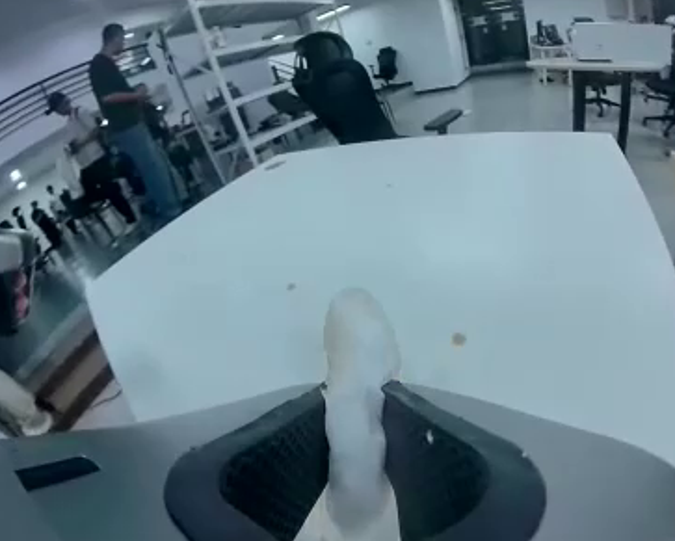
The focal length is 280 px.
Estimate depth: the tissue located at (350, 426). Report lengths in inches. 4.0 inches
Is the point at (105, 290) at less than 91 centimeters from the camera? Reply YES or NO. YES
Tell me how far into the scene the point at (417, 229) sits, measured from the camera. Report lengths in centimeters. 27.5 centimeters
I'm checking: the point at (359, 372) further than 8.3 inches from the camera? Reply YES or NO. NO
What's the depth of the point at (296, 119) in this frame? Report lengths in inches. 101.1 inches
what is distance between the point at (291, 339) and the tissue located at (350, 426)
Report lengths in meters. 0.122 meters
